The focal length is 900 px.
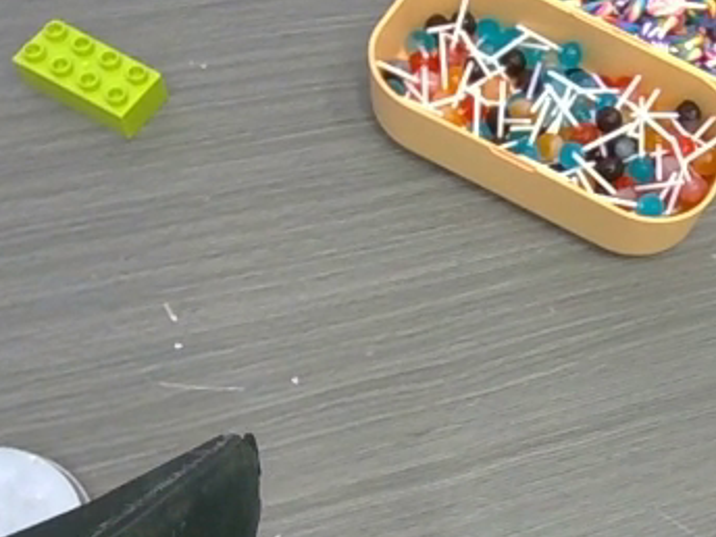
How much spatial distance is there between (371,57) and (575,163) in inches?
4.49

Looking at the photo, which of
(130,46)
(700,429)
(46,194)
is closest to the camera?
(700,429)

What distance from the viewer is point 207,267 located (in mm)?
457

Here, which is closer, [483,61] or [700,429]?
[700,429]

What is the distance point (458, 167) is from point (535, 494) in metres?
0.170

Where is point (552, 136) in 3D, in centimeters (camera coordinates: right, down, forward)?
(10.2, -6.9, 46.4)

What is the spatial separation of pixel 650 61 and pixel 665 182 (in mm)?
70

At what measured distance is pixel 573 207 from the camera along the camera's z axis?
0.437 m

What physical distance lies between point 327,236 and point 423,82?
0.097 metres

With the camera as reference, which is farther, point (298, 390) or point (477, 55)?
point (477, 55)

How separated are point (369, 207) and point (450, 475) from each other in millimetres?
146

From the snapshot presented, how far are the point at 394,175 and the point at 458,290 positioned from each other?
0.241ft

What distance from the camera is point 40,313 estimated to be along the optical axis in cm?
44.7

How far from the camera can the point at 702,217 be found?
1.533 ft

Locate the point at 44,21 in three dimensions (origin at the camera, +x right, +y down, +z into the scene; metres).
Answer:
(-0.160, -0.128, 0.528)

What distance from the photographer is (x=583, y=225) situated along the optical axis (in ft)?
1.459

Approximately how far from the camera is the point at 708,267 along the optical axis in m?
0.452

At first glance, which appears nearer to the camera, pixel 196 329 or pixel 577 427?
pixel 577 427

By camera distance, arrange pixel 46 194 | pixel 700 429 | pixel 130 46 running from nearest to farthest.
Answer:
pixel 700 429, pixel 46 194, pixel 130 46

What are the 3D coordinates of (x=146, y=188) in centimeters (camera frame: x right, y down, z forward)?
(-10.1, -3.8, 47.8)

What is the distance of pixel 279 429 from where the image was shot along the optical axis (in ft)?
1.369

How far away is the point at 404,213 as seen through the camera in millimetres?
470

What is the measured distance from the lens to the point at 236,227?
467mm
